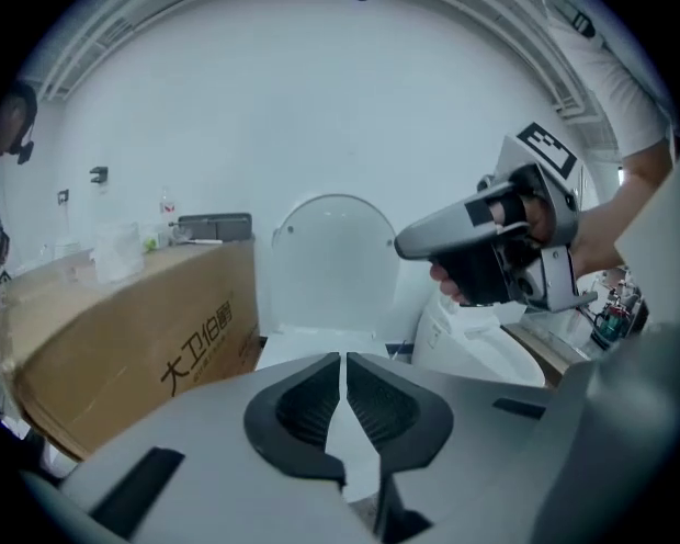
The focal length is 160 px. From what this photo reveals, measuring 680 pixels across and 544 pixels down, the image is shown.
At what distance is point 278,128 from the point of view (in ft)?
1.839

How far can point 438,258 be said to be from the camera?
126 millimetres

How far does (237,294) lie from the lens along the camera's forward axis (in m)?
0.583

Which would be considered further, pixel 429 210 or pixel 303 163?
pixel 429 210

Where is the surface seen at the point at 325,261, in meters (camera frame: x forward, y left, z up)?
(0.457, 0.041, 0.029)

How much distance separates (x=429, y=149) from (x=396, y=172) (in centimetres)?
22.3

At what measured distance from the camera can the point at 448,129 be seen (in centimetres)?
58.9

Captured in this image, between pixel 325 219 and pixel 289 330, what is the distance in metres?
0.343

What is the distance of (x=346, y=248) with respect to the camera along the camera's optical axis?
45.3 cm

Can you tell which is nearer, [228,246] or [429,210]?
[228,246]

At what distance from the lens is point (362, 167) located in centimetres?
64.8

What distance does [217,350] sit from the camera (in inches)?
17.22

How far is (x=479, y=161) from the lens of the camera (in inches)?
25.36

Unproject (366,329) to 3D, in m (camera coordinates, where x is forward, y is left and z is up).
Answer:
(0.515, -0.087, -0.187)

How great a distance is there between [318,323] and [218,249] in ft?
1.268

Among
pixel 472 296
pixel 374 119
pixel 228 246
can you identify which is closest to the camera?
pixel 472 296

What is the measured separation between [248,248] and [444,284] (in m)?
0.713

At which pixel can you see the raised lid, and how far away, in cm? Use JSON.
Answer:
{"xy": [336, 257], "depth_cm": 45.7}
